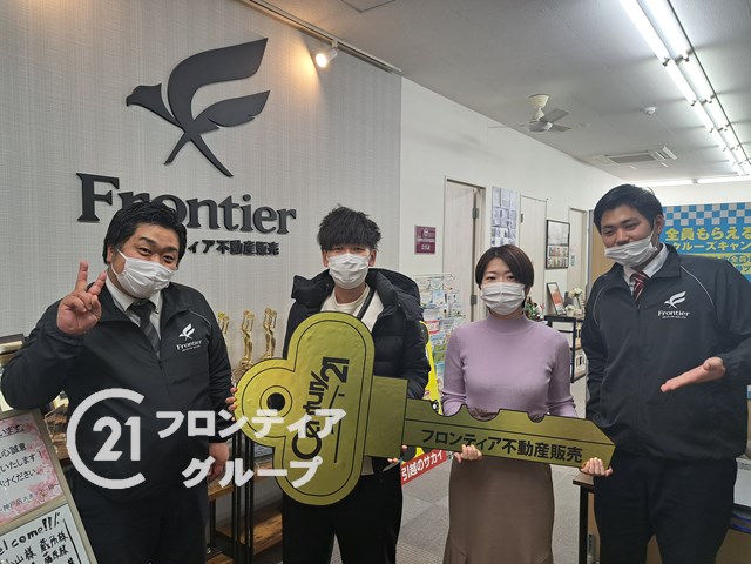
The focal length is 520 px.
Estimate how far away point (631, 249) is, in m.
1.449
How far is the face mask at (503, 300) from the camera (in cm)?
166.0
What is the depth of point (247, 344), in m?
2.806
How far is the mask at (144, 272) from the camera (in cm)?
133.0
